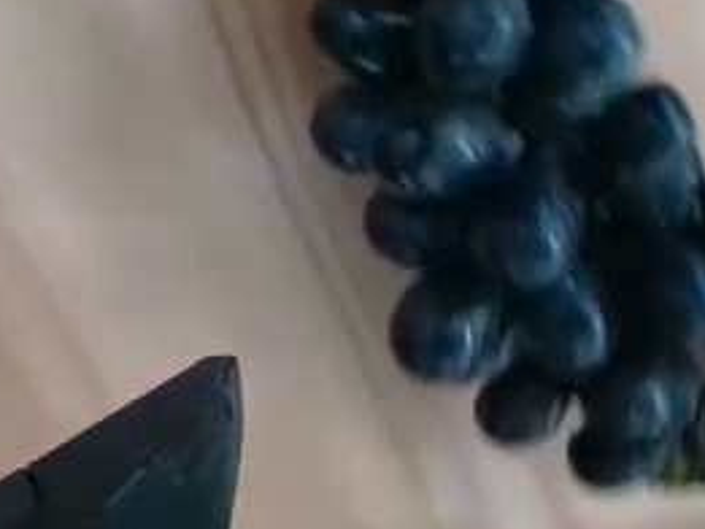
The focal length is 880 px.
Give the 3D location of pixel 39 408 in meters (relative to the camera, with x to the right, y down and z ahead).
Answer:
(-0.068, 0.032, 0.196)

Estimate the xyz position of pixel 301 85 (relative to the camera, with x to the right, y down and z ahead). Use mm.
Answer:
(-10, -35, 172)

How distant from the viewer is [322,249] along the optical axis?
18.8 cm

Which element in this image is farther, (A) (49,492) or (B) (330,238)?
(B) (330,238)

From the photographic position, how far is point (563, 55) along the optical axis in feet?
0.438

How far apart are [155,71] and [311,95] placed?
0.030 meters

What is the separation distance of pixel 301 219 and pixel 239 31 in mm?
41

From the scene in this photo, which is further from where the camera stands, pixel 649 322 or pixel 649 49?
pixel 649 49

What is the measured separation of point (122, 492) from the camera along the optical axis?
0.073 meters

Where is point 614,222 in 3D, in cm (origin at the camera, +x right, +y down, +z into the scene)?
(4.6, -0.7, 15.0)

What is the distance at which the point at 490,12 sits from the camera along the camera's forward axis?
5.08 inches

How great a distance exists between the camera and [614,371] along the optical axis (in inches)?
6.11

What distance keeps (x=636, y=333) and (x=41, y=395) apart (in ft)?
0.414

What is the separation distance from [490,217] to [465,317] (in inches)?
0.70

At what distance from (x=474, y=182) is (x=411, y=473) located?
0.326 ft

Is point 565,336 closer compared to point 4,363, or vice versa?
point 565,336

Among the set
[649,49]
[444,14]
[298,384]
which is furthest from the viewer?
[298,384]

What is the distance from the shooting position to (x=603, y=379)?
15.7 cm

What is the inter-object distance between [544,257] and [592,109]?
0.025 m

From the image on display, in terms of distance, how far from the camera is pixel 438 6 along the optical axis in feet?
0.432

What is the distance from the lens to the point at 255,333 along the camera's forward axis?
0.639 feet

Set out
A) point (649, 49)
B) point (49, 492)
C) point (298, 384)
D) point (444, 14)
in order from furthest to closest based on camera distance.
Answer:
point (298, 384) > point (649, 49) > point (444, 14) > point (49, 492)

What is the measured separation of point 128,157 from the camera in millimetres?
174
